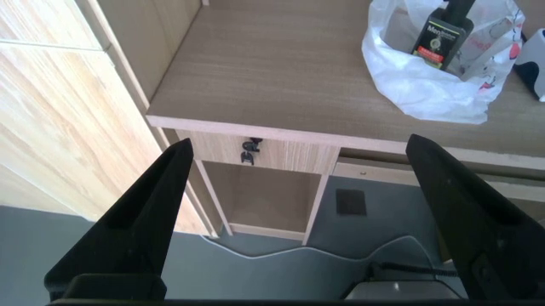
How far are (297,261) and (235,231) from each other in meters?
0.257

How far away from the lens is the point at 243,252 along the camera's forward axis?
1.040 metres

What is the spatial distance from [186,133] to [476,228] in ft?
1.533

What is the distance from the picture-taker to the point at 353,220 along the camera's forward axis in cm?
110.2

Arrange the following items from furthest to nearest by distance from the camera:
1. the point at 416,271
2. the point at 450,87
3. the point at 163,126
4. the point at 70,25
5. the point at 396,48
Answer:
1. the point at 416,271
2. the point at 396,48
3. the point at 163,126
4. the point at 450,87
5. the point at 70,25

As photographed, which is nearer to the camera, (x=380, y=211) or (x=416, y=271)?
(x=416, y=271)

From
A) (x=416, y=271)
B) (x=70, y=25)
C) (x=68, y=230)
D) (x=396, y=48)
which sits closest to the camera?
(x=70, y=25)

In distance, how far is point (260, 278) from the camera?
987mm

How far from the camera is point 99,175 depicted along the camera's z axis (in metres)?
0.664

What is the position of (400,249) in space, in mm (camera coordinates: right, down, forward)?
(475, 337, 1039)

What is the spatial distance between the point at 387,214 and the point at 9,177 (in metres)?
1.256

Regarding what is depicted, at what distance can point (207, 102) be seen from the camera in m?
0.452

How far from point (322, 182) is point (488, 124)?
31.4 cm

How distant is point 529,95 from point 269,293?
2.883ft

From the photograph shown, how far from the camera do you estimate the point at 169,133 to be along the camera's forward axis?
20.31 inches

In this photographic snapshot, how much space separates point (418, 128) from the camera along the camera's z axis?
17.14 inches

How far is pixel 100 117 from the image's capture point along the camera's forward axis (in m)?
0.468

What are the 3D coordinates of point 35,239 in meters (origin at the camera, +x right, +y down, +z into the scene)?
(-0.927, 0.311, 1.073)

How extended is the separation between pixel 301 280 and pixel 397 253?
0.372 meters

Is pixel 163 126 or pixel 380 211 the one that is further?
pixel 380 211

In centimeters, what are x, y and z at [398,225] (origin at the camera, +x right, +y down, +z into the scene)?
(48.8, 26.0, 109.0)

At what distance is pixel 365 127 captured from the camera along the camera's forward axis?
17.01 inches

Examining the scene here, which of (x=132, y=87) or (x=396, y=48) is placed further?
(x=396, y=48)
